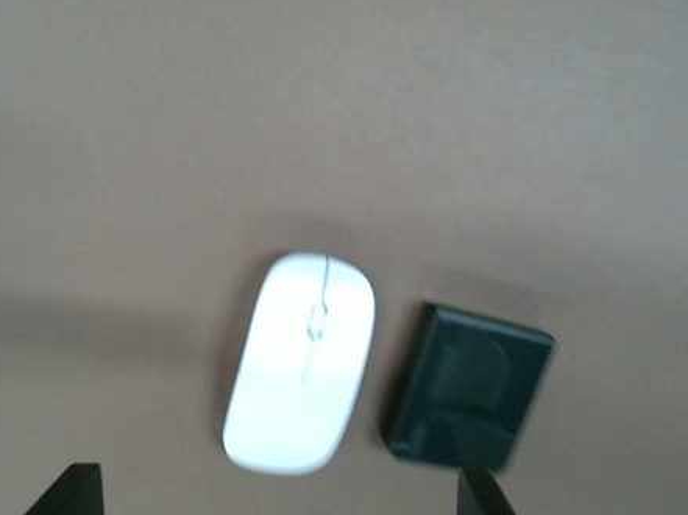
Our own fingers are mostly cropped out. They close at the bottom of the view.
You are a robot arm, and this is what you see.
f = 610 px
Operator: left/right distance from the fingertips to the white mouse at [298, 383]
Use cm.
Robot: right 0.1
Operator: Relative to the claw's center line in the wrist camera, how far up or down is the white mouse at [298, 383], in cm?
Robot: up 0.1
